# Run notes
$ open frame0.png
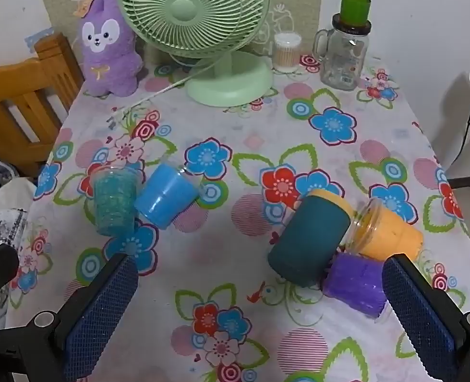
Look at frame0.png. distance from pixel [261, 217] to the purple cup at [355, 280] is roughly 156 millimeters
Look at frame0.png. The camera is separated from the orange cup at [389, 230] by 300 millimeters.
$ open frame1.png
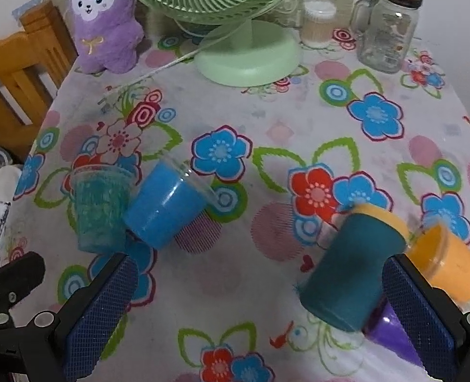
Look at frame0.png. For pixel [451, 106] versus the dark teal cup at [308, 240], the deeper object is pixel [451, 106].
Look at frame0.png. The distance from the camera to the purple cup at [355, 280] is 285 millimeters.
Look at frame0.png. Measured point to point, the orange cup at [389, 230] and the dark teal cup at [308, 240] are 95 millimeters apart.
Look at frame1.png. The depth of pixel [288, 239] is 299 millimeters.
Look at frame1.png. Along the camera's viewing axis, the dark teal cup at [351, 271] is 225 millimeters out.
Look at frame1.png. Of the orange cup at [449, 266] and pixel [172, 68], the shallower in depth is the orange cup at [449, 266].
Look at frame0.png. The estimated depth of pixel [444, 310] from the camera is 66 millimeters.
